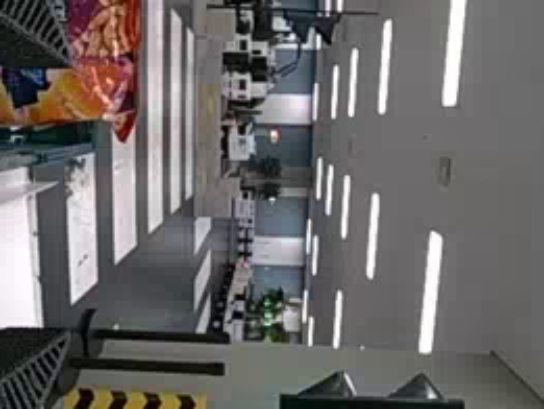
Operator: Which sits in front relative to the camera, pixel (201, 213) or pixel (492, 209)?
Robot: pixel (492, 209)
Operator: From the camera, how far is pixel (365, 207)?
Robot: around 7.22m
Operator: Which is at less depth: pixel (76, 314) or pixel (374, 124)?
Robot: pixel (76, 314)
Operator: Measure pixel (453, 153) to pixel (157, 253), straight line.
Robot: around 2.95m
